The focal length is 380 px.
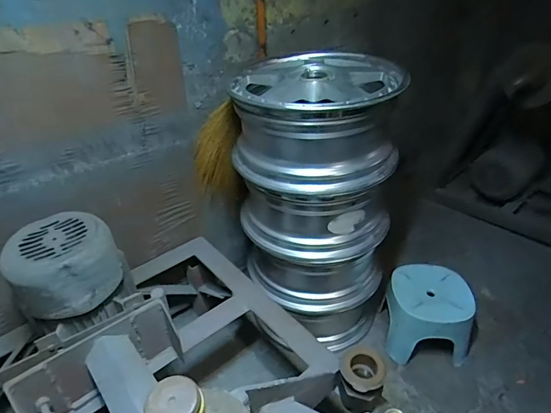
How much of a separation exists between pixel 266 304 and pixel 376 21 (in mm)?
1354

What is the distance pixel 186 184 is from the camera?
3.504 feet

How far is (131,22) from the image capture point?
2.678 feet

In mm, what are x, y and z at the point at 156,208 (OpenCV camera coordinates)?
(-326, 5, 1039)

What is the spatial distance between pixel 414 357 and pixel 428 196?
0.76m

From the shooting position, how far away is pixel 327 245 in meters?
0.96

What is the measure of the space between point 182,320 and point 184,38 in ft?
2.76

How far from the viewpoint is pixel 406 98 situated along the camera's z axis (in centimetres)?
173.2

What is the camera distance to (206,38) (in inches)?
37.73

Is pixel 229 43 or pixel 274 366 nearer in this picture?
pixel 229 43

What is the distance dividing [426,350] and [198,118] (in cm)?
93.3

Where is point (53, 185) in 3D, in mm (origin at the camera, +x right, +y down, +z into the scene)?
(-492, -47, 840)

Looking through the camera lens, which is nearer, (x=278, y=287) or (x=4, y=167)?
(x=4, y=167)

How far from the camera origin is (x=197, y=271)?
1190 millimetres

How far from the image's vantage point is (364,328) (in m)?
1.21

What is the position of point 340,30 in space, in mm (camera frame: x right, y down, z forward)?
(203, -553, 1191)

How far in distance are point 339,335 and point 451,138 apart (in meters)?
1.03

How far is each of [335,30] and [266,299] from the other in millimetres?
844

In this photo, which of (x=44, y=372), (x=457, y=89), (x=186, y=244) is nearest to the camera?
(x=44, y=372)

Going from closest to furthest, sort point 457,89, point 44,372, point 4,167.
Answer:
point 44,372
point 4,167
point 457,89

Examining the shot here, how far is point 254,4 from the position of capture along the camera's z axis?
38.51 inches

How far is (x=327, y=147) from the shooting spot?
83.2 centimetres

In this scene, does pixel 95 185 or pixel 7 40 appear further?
pixel 95 185
